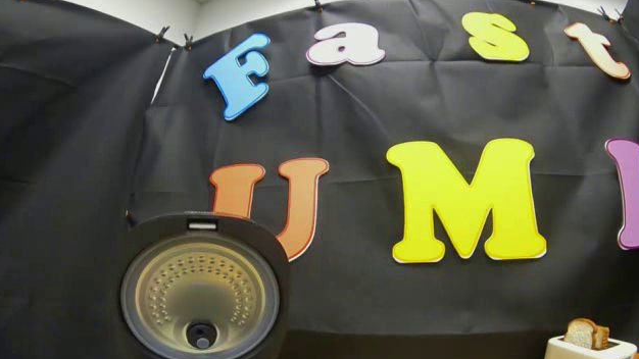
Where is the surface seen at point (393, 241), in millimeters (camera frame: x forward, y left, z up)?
(634, -152, -137)

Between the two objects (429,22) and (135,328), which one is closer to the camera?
(135,328)

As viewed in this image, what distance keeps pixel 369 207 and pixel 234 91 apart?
59.3cm

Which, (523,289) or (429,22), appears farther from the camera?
(429,22)

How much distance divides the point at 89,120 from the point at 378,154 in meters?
0.82

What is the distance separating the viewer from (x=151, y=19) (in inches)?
40.98

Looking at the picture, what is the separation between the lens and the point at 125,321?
0.965 ft

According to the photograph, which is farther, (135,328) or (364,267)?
(364,267)

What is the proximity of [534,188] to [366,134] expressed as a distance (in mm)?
394

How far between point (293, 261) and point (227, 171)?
343mm

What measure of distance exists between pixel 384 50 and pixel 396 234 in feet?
1.86

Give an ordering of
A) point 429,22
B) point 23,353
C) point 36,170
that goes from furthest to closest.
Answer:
point 429,22, point 36,170, point 23,353

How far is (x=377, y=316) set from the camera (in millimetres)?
577

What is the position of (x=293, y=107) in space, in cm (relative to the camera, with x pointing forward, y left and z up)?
(86.4, 6.6, 22.5)

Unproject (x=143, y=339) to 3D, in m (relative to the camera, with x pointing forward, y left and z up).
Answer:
(0.304, 0.215, -0.210)

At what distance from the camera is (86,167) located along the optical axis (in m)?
0.76

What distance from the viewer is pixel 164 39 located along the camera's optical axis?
1.10 meters

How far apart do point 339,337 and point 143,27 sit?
134.9 cm

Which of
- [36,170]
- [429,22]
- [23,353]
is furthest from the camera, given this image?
[429,22]

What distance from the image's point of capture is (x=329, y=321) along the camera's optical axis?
0.59 meters

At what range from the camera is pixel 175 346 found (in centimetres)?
32.2

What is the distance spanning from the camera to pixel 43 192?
62.6 centimetres

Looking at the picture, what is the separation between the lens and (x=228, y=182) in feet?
2.73
